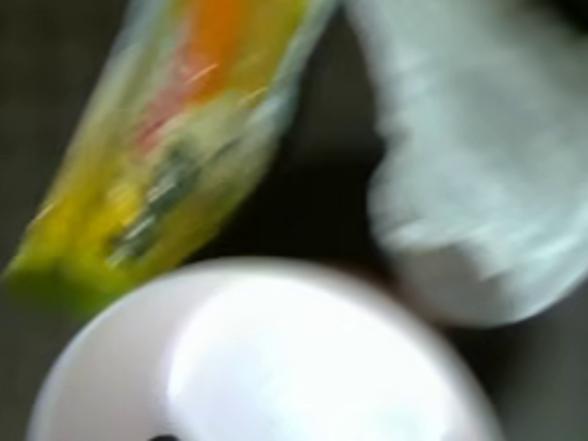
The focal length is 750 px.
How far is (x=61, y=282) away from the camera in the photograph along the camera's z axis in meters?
0.244

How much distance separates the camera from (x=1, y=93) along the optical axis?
0.783 feet

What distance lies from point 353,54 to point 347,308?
71mm

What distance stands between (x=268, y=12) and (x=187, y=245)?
7.1 cm

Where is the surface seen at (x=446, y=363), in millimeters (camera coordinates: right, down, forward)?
(44, 41, 211)

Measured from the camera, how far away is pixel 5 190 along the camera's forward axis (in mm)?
244

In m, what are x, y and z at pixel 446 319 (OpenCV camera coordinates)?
(0.044, 0.029, 0.212)

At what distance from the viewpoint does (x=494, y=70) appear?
16.5cm

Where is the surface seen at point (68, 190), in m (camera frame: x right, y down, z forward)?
(-0.065, -0.009, 0.236)

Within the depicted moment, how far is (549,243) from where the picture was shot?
0.183 meters

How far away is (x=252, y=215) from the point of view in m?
0.223

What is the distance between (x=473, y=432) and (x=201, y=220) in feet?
0.326

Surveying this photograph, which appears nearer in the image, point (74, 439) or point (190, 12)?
point (190, 12)

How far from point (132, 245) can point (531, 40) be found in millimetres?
129

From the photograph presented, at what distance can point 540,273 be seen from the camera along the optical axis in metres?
0.189

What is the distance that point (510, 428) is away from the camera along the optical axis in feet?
0.701

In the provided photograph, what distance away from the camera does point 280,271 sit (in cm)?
21.8

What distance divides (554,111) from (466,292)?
5.5 cm

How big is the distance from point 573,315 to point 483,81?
0.077 m
